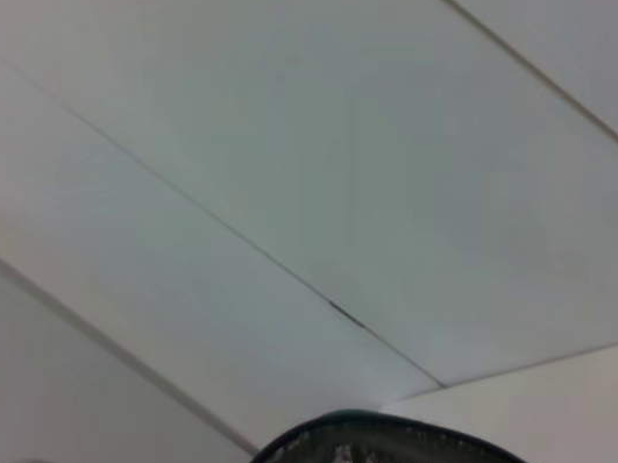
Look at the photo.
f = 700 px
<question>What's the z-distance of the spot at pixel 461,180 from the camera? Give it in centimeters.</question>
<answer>43.6 centimeters</answer>
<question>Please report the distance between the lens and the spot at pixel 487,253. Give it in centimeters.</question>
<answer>47.8 centimeters</answer>
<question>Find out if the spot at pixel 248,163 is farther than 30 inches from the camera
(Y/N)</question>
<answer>N</answer>
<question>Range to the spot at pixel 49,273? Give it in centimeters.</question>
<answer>106.2 centimeters</answer>
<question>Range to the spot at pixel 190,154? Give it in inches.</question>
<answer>22.9 inches</answer>
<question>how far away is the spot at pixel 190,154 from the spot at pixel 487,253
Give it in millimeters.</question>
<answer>254 millimeters</answer>
